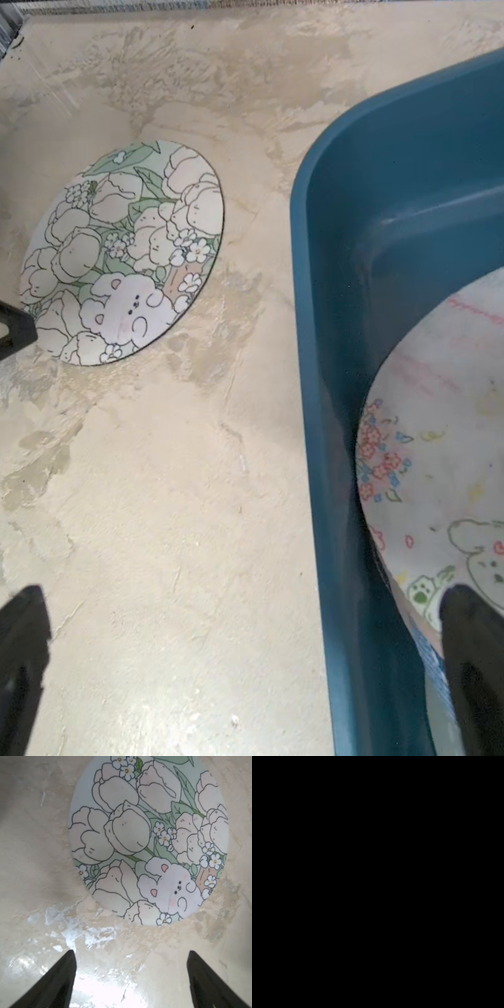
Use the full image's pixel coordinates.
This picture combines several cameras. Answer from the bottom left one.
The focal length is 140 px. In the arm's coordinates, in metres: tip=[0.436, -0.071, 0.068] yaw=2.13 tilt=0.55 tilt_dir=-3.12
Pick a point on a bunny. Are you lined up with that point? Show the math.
Bunny: pixel (171, 887)
Going straight down, the gripper lands at: (122, 933)
Offset right in the picture: about 0.051 m
Offset up in the picture: about 0.041 m
Picture right, in the arm's axes = (cos(yaw), sin(yaw)) = (cos(2.13), sin(2.13)) = (-0.531, 0.848)
Picture up, in the arm's axes = (-sin(yaw), cos(yaw)) = (-0.848, -0.531)
Move = offset right * picture right + offset up * picture up = 0.051 * (-0.531, 0.848) + 0.041 * (-0.848, -0.531) = (-0.062, 0.021) m
Goal = tip + move = (0.436, -0.071) + (-0.062, 0.021) = (0.374, -0.050) m
Distance to move = sqrt((-0.062)^2 + 0.021^2) = 0.065 m
Lined up (within 0.02 m)? 0.065 >= 0.02, so no
